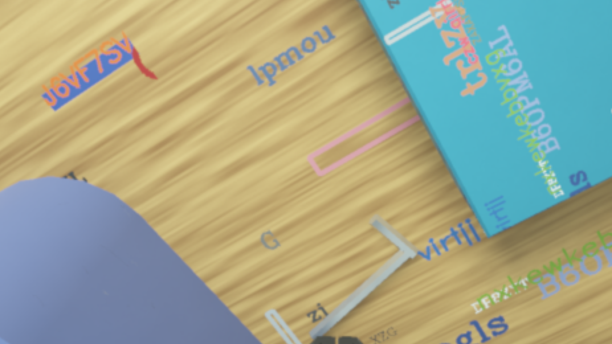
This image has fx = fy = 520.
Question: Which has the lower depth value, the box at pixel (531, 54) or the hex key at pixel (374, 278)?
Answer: the box

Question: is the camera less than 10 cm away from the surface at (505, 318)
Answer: no

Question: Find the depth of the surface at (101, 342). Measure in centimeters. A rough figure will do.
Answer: around 13 cm

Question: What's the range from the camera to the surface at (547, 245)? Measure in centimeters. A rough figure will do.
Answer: around 17 cm

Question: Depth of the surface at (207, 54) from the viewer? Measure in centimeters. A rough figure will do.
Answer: around 15 cm

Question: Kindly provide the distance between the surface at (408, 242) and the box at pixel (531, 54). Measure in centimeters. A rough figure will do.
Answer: around 8 cm

